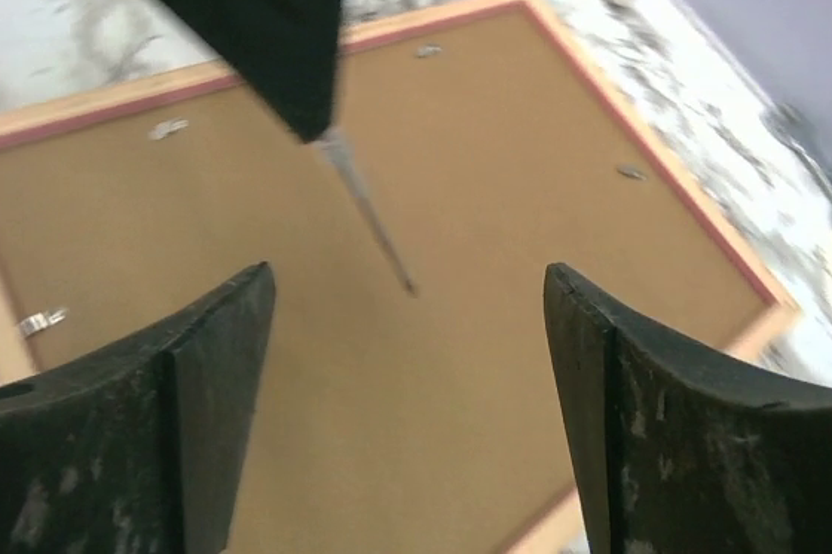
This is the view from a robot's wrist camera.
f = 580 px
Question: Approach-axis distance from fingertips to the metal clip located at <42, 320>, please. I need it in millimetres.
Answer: 51 mm forward.

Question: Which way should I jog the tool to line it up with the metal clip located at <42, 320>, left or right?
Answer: Left, that's it.

